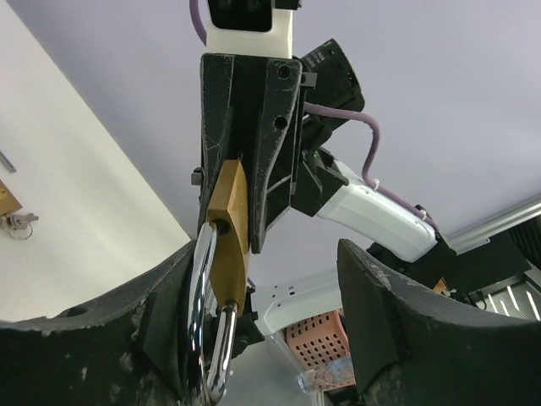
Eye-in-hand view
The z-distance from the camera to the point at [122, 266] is 523 millimeters.
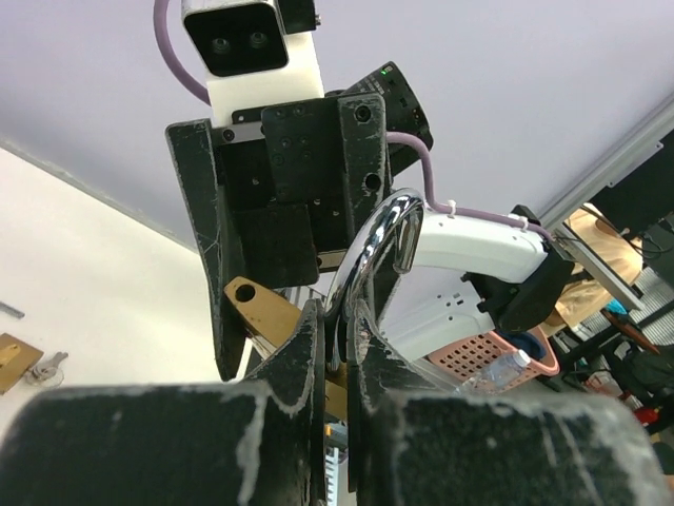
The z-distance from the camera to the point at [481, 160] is 734 millimeters.
